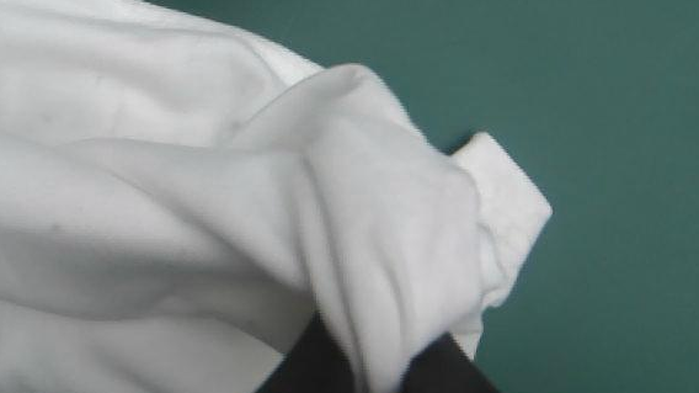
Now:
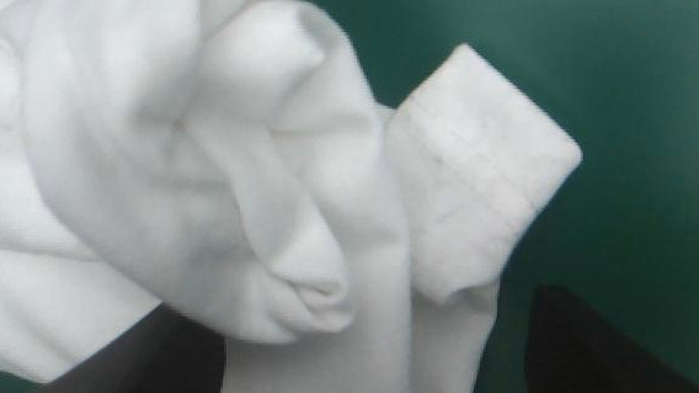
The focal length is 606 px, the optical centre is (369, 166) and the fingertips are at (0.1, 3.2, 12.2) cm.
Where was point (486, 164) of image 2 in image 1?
[502, 215]
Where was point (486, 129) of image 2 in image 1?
[500, 192]
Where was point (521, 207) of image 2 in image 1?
[525, 245]
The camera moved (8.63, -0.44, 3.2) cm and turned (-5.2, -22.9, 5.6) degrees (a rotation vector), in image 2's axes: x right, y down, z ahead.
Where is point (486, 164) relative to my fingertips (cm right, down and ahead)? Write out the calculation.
In image 1: (502, 215)
Lens distortion: small
Corrected for the turn = (502, 215) rotated by (5.2, 22.9, -5.6) degrees = (799, 134)
Disparity in x = 799 - 486 = 313 px
Pixels from centre = 799 - 369 = 430 px
Depth = (focal length * move right - pixels from centre * move ahead) / disparity = (606 * 8.63 - 430 * 3.2) / 313 = (5229.78 - 1376) / 313 = 3853.78 / 313 = 12.3 cm
Right of the camera = (x - centre x) * depth / focal length = (486 - 369) * 12.3 / 606 = 2.4 cm
Down from the camera = (y - centre y) * depth / focal length = (164 - 166) * 12.3 / 606 = 0.0 cm
From the fingertips = (right, down, depth) - fingertips = (2.4, 0.0, 12.3) - (0.1, 3.2, 12.2) = (2.3, -3.2, 0.1) cm
If I closed now, would that point be between the fingertips? no
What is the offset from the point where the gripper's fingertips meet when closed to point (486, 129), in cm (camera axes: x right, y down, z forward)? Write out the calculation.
In image 1: (500, 192)
Lens distortion: small
Corrected for the turn = (500, 192) rotated by (5.2, 22.9, -5.6) degrees = (795, 107)
Disparity in x = 795 - 486 = 309 px
Pixels from centre = 795 - 369 = 426 px
Depth = (focal length * move right - pixels from centre * move ahead) / disparity = (606 * 8.63 - 426 * 3.2) / 309 = (5229.78 - 1363.2) / 309 = 3866.58 / 309 = 12.5 cm
Right of the camera = (x - centre x) * depth / focal length = (486 - 369) * 12.5 / 606 = 2.4 cm
Down from the camera = (y - centre y) * depth / focal length = (129 - 166) * 12.5 / 606 = -0.8 cm
From the fingertips = (right, down, depth) - fingertips = (2.4, -0.8, 12.5) - (0.1, 3.2, 12.2) = (2.3, -4.0, 0.3) cm
If I closed now, would that point be between the fingertips? no
